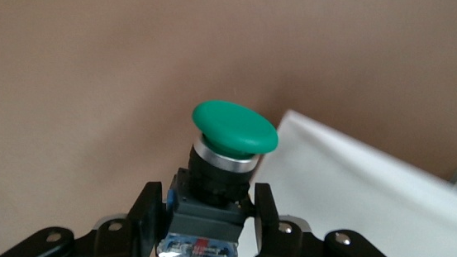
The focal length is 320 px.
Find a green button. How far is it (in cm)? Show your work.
Position in the image: (237, 133)
Edges: (192, 119), (277, 142)
Apparent size = √((277 - 192)² + (142 - 119)²) = 88 px
Real size ≈ 3.7 cm
Distance from the camera = focal length × real size / apparent size = 320 × 3.7 / 88 = 13.5 cm
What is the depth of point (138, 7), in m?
0.326
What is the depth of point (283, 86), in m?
0.315
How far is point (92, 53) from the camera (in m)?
0.346
